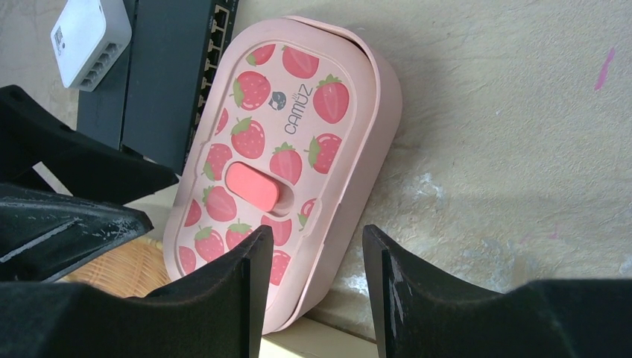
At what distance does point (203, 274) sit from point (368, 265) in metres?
0.07

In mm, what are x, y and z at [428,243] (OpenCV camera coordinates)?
(62, 35, 190)

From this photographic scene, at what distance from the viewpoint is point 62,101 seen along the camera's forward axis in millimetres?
442

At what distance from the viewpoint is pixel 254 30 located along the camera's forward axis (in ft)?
0.60

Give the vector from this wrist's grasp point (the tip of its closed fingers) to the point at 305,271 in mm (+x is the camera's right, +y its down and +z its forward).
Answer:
(-7, 24, 37)

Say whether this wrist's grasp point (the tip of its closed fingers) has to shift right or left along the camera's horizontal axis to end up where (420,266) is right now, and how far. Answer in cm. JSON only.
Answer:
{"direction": "right", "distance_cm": 3.1}

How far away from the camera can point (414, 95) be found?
0.619ft

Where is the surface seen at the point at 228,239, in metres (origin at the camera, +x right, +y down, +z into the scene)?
(-0.058, 0.034, 0.199)

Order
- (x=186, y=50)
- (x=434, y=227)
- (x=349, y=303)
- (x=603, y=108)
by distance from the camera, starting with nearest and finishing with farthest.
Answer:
(x=603, y=108) → (x=434, y=227) → (x=349, y=303) → (x=186, y=50)

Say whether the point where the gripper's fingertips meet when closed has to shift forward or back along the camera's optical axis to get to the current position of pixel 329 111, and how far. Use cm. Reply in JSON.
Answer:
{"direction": "forward", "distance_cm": 2.1}

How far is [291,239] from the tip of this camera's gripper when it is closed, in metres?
0.04

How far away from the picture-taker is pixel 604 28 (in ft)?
0.47

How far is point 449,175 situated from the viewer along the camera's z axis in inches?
7.14

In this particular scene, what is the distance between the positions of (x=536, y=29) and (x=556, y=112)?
0.04m

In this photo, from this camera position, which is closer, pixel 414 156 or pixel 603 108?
pixel 603 108

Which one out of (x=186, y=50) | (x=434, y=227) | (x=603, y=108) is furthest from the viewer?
(x=186, y=50)

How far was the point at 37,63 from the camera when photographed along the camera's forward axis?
0.48m

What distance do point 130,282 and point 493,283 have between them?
34.4cm

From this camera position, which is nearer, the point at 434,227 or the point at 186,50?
the point at 434,227

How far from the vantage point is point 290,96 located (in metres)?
0.18

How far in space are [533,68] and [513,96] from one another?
0.01m

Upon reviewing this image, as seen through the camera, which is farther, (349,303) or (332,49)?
(349,303)

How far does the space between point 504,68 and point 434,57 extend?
0.04 m

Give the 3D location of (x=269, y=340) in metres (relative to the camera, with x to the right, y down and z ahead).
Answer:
(-0.032, 0.097, 0.198)

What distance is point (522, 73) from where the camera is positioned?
16.0 centimetres

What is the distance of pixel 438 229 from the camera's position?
18.6cm

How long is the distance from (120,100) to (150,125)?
58 mm
